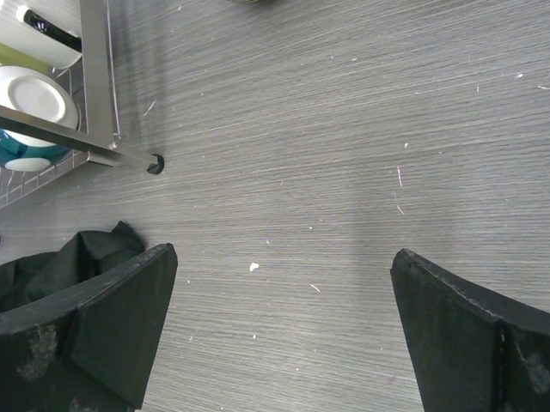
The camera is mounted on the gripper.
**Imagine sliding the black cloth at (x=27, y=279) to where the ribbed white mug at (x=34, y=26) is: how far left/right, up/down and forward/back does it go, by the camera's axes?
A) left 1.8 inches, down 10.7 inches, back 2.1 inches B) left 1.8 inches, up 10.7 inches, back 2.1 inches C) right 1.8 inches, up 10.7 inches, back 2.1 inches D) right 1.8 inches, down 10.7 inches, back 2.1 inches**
C) right 1.8 inches, up 10.7 inches, back 2.1 inches

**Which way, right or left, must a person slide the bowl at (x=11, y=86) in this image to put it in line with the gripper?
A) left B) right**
B) right

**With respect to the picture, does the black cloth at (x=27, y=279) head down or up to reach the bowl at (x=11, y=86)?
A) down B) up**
B) up

